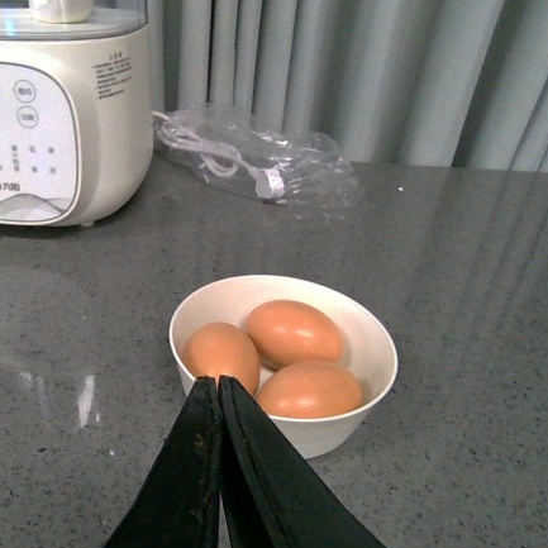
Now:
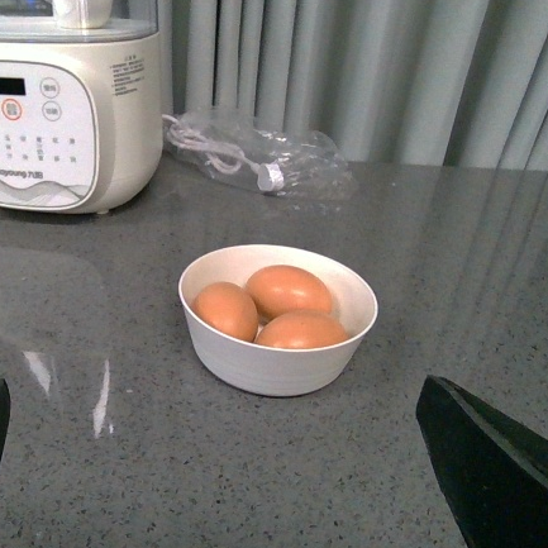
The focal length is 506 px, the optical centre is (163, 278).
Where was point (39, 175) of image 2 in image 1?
[16, 187]
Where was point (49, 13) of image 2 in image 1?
[25, 4]
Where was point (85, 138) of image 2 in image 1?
[65, 147]
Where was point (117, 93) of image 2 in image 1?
[100, 95]
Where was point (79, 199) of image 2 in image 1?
[60, 213]
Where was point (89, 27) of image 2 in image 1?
[69, 21]
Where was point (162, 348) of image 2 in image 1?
[151, 396]
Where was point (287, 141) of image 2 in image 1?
[288, 144]
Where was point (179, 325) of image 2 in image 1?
[169, 367]
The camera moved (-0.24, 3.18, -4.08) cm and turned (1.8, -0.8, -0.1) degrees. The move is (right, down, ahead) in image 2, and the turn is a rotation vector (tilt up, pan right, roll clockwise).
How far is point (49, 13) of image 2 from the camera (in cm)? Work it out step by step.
Same point in image 1: (25, 4)
Lens distortion: small
With the camera's turn undone = (25, 4) rotated by (-1.8, 0.8, 0.1) degrees = (35, 25)
Shift in x = 35 - 49 = -14 px
Pixels from centre = 35 - 163 = -128 px
Depth = (focal length * move right - pixels from centre * move ahead) / shift = (506 * (-0.24) - (-128) * (-4.08)) / (-14) = (-121.44 - 522.24) / (-14) = -643.68 / (-14) = 46.0 cm
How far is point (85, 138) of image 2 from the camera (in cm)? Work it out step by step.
Same point in image 1: (65, 147)
Lens distortion: small
With the camera's turn undone = (65, 147) rotated by (-1.8, 0.8, 0.1) degrees = (73, 164)
Shift in y = 164 - 138 = 26 px
Pixels from centre = 164 - 278 = -114 px
Depth = (focal length * move down - pixels from centre * move ahead) / shift = (506 * 3.18 - (-114) * (-4.08)) / 26 = (1609.08 - 465.12) / 26 = 1143.96 / 26 = 44.0 cm
